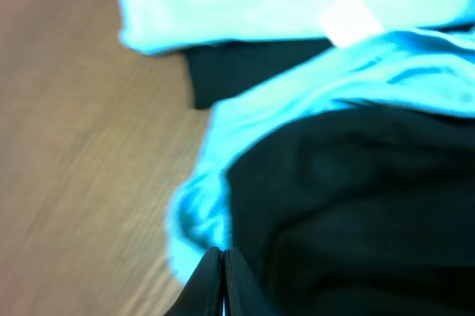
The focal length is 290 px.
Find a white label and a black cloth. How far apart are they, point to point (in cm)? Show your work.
White label: pixel (350, 23), depth ≈ 19.4 cm
Black cloth: pixel (229, 66), depth ≈ 21.7 cm
Offset in the image plane ≈ 8.5 cm
Depth offset = 21.7 - 19.4 = 2.3 cm
Distance = sqrt(offset in the image plane^2 + depth offset^2) = sqrt(8.5^2 + 2.3^2) = 8.8 cm
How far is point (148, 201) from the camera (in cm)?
21.4
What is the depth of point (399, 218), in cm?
15.3
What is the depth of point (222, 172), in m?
0.19
